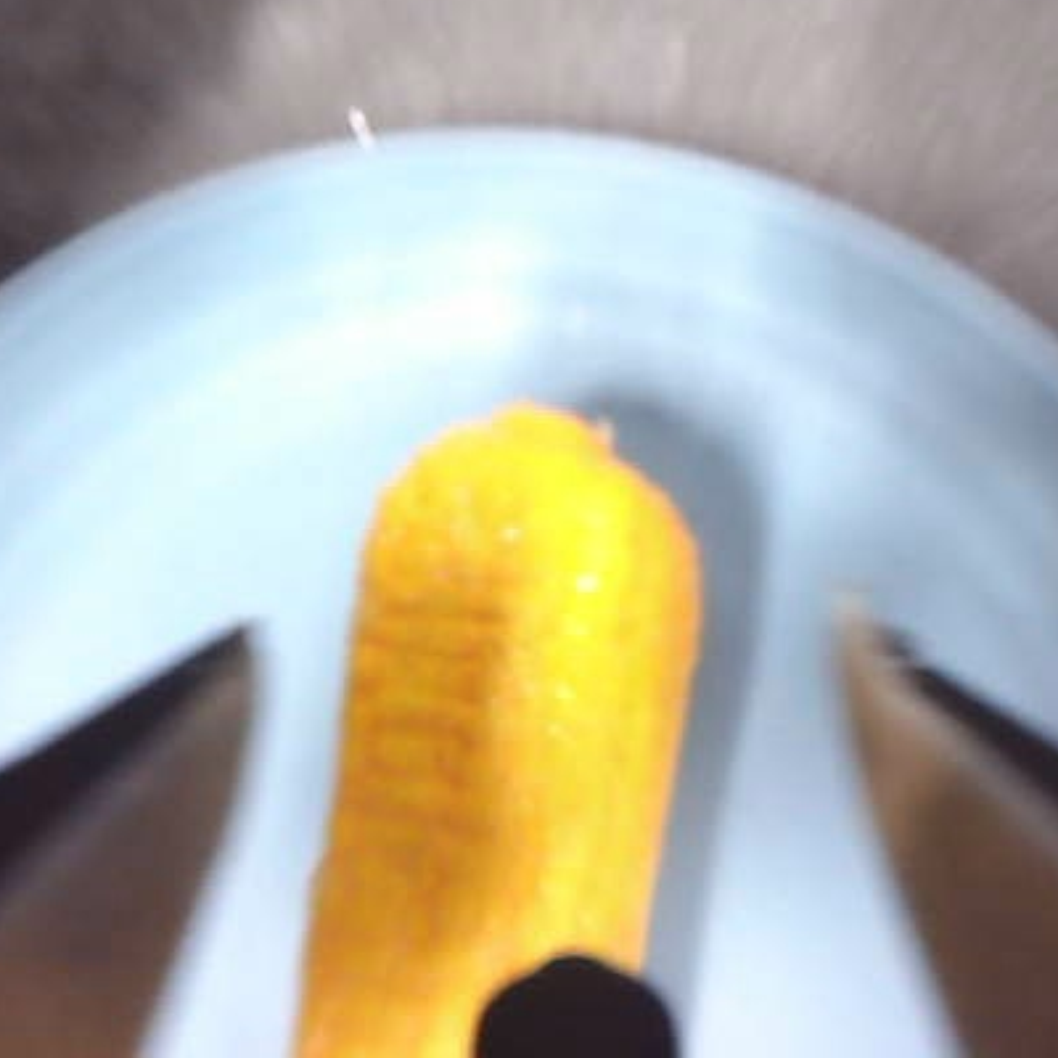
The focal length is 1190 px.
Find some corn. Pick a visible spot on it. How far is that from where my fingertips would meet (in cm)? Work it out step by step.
Where the fingertips would meet: pixel (554, 649), depth ≈ 13.4 cm
Corn: pixel (511, 768), depth ≈ 12.3 cm
Ahead = object depth − fingertip depth = 12.3 − 13.4 = -1.1 cm
Right of the fingertips ≈ -0.4 cm
Down from the fingertips ≈ 1.0 cm
Straight-line distance = √(ahead² + right² + down²) = √((-1.1)² + (-0.4)² + 1.0²) = 1.5 cm
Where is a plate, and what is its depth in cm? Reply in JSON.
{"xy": [30, 480], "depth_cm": 16.5}
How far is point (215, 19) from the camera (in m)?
0.196
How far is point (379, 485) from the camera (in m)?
0.168
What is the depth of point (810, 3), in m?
0.183
